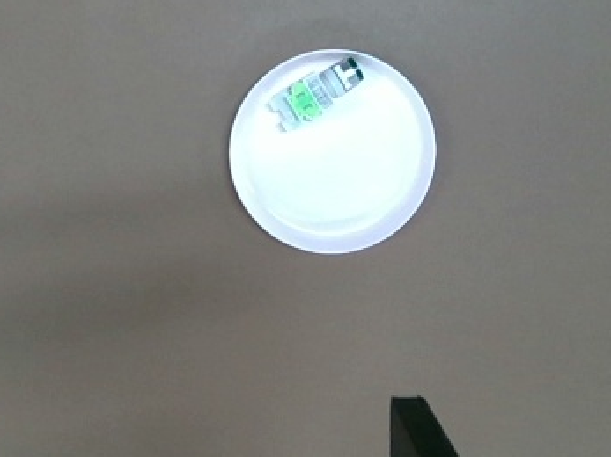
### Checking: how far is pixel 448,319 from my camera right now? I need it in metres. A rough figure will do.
Around 0.67 metres.

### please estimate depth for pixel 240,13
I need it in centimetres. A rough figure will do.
The depth is 60 centimetres.

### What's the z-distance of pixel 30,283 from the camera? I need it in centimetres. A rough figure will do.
The depth is 64 centimetres.

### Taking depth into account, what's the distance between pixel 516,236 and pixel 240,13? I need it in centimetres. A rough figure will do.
Estimated: 33 centimetres.

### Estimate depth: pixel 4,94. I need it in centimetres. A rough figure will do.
About 60 centimetres from the camera.

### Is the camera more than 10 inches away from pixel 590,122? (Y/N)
Y

